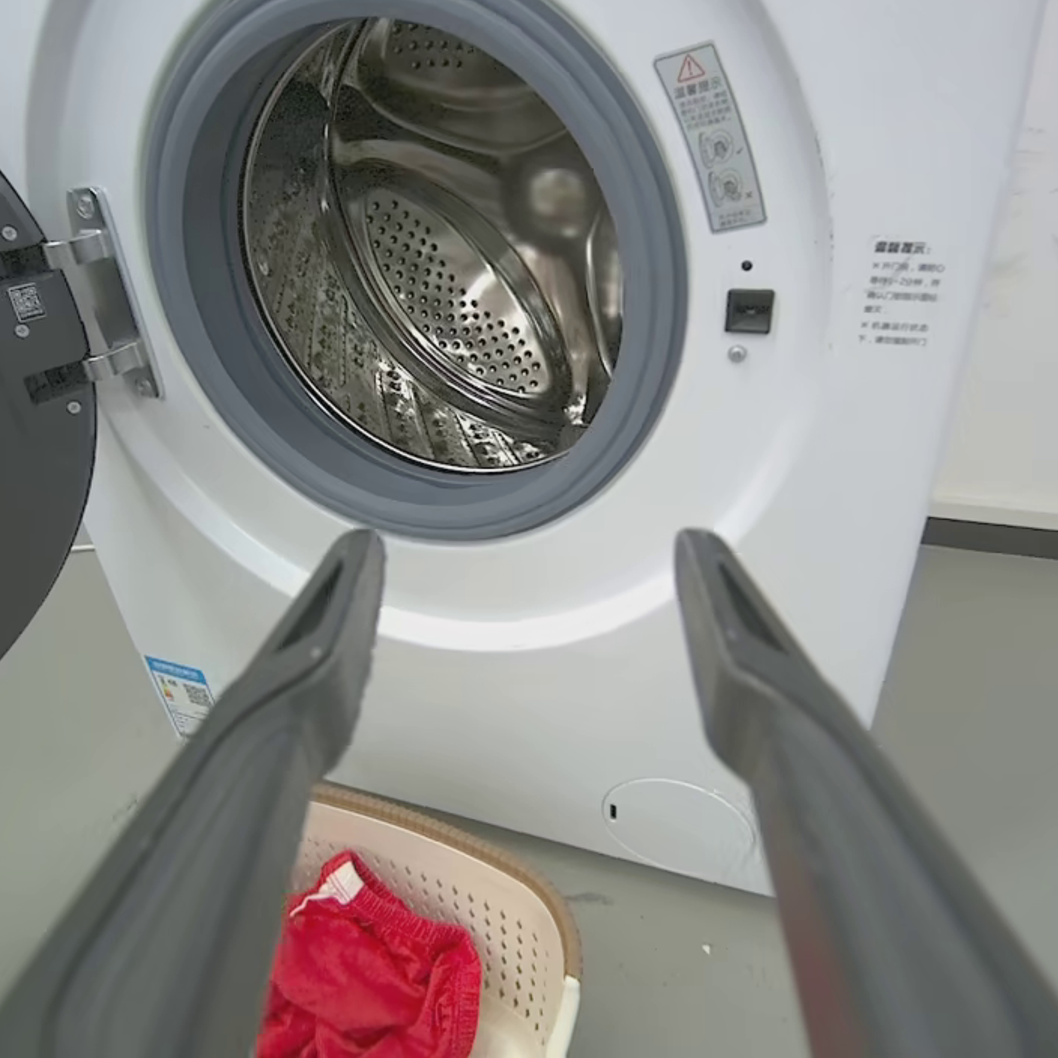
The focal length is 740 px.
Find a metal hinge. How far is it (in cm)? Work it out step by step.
Pixel: (92, 301)
Opposite edges: (68, 193), (122, 376)
Size in the image = √((122 − 68)² + (376 − 193)²) = 191 px
True size ≈ 11.9 cm
Distance from the camera = focal length × true size / size in the image = 740 × 11.9 / 191 = 46.1 cm
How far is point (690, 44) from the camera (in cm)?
32.4
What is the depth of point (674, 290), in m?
0.38
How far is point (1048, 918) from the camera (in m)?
0.57
